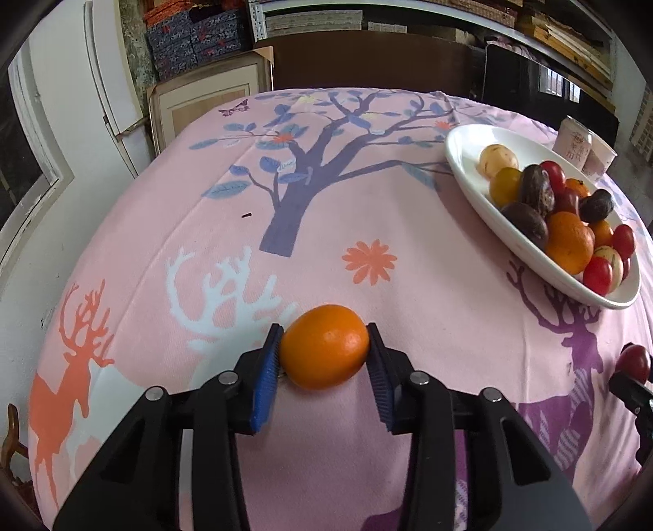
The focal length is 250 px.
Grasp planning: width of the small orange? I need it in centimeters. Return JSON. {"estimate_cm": 4.1}
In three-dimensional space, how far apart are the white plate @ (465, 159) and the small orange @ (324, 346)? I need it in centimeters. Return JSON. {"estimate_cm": 21.8}
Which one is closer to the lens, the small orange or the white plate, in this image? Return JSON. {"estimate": "small orange"}
